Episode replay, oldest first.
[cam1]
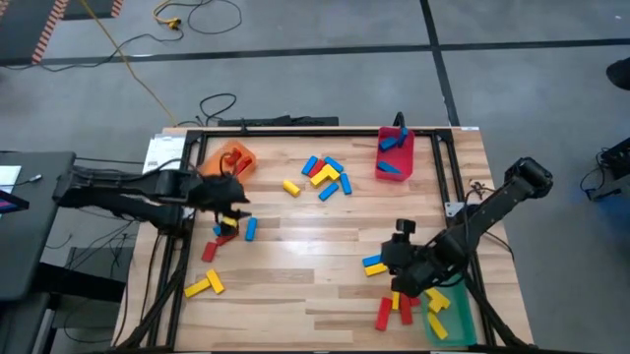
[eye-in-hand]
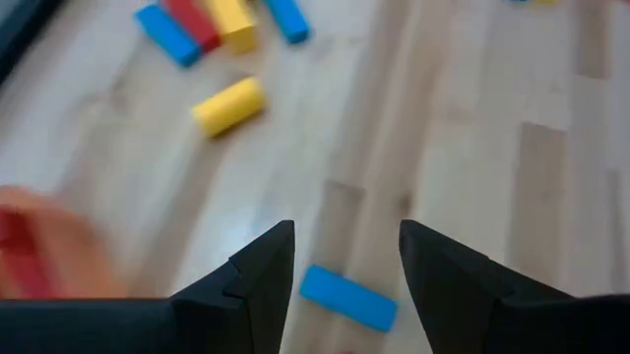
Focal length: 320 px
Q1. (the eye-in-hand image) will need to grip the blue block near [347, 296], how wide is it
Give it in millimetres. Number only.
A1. 25

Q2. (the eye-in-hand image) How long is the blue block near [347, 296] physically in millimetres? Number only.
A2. 76

